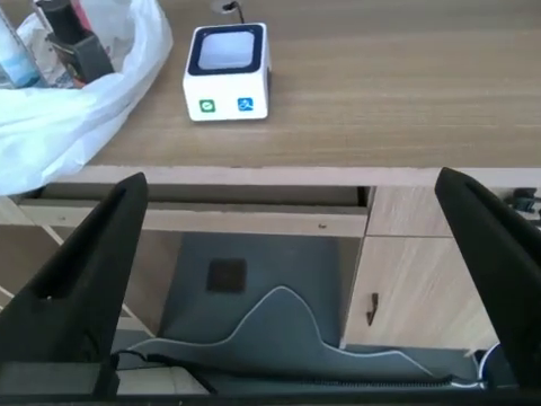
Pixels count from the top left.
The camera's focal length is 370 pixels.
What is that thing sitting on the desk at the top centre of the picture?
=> It's a small boxy device with a dark-framed window on top and green and blue logos on its front, likely a payment code scanner.
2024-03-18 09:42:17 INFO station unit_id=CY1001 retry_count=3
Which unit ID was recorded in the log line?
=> CY1001
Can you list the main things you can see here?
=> Plastic bag with items, small boxy device, desk, cabinet, cables, gripper fingers
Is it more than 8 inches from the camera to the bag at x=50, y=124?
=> yes
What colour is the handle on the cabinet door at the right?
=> The cabinet door's handle is black.
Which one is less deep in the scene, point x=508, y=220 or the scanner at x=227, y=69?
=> point x=508, y=220
